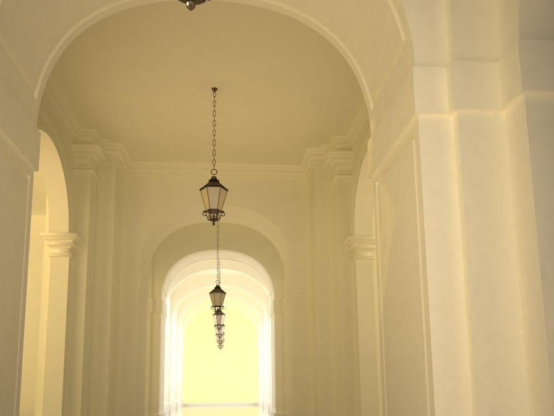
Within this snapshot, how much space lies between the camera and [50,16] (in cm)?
571

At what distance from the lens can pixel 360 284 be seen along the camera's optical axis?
35.5 feet

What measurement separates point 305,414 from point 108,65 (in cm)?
822

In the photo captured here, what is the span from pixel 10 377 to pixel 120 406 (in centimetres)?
741

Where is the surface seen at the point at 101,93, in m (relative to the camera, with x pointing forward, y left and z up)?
(10.29, 3.20, 2.05)

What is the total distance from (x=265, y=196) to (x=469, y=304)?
9448mm

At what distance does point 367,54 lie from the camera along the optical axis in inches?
236

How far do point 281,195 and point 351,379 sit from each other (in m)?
4.96

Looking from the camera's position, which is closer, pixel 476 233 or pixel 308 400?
pixel 476 233

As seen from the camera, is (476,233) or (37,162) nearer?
(476,233)

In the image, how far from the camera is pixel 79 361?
10.1 meters

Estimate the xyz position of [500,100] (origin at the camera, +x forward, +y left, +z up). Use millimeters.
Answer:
(4720, -1851, 872)

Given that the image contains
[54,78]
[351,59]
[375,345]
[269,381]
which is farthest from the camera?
[269,381]

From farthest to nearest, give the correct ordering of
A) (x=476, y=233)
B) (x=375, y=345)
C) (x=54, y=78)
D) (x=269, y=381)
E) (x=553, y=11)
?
(x=269, y=381), (x=375, y=345), (x=54, y=78), (x=553, y=11), (x=476, y=233)

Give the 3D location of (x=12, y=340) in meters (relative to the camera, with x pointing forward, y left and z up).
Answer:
(4.89, 2.48, -1.22)

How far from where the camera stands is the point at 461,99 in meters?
4.69

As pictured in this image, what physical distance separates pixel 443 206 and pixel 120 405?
963 cm

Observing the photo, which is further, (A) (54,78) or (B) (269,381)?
(B) (269,381)

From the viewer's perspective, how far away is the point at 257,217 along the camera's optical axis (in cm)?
1364

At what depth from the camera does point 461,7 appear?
5001mm

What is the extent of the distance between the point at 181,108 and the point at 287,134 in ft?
7.78

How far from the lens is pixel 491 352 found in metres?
4.08

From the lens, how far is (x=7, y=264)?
16.1 feet
